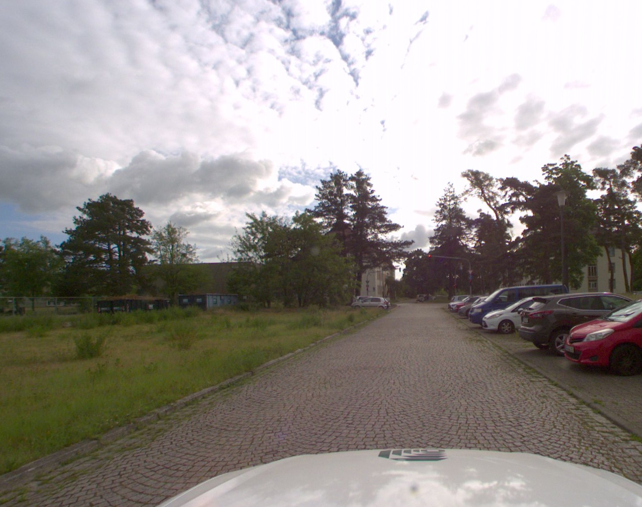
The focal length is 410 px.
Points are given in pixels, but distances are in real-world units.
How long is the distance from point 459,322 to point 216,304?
23543mm

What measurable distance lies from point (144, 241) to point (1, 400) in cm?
6938

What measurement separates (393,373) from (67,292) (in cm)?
7281

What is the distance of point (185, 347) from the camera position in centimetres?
1382

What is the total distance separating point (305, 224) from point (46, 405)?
120 ft

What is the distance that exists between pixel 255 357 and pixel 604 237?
7499 cm

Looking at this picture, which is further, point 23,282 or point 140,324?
point 23,282

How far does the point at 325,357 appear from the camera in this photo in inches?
423

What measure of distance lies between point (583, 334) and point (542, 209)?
126ft

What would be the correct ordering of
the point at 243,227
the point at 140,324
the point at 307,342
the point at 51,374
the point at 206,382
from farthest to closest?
the point at 243,227 > the point at 140,324 > the point at 307,342 > the point at 51,374 > the point at 206,382

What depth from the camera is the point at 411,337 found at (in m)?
14.6

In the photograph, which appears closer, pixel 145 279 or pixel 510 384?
pixel 510 384

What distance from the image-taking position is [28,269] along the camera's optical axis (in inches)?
3075

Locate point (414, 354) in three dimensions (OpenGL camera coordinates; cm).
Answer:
(240, -253, -991)

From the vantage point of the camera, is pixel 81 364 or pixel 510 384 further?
pixel 81 364

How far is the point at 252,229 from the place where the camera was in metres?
42.8

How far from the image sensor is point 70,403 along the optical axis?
6569 mm

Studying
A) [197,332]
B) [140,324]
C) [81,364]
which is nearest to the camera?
[81,364]

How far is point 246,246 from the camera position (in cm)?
4134

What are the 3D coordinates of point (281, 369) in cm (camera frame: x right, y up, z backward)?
(-82, -259, -934)

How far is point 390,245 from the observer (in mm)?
63959

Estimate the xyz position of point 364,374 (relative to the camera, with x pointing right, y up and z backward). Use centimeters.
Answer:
(90, -237, -793)

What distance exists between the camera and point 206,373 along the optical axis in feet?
28.3
